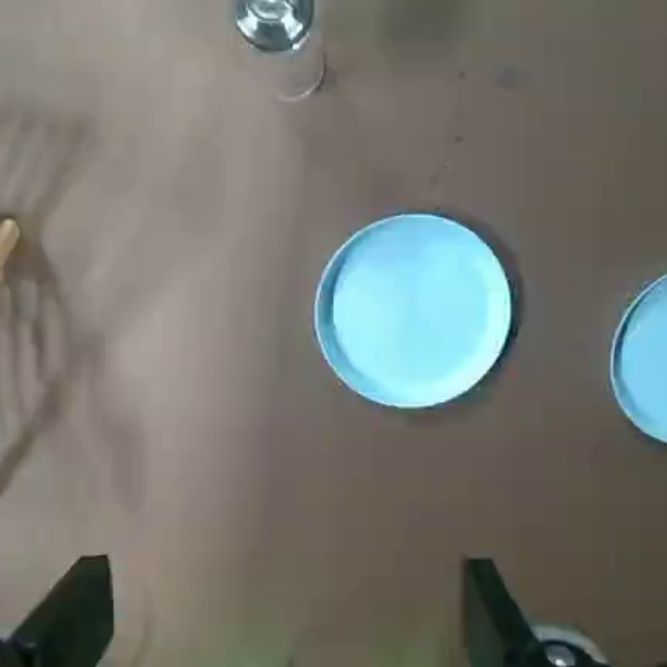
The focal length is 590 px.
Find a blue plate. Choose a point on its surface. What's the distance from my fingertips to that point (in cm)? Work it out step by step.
Where the fingertips would meet: at (290, 563), depth ~ 15.6 cm
Blue plate: at (415, 292), depth ~ 57.2 cm
Forward = object depth - fingertip depth = 57.2 - 15.6 = 41.6 cm
Right of the fingertips ~ 9.7 cm
Down from the fingertips ~ -11.5 cm
Distance = sqrt(forward**2 + right**2 + down**2) = sqrt(41.6**2 + 9.7**2 + (-11.5)**2) = 44.2 cm
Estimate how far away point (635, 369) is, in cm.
58.7
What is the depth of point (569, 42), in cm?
52.1
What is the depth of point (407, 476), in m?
0.616
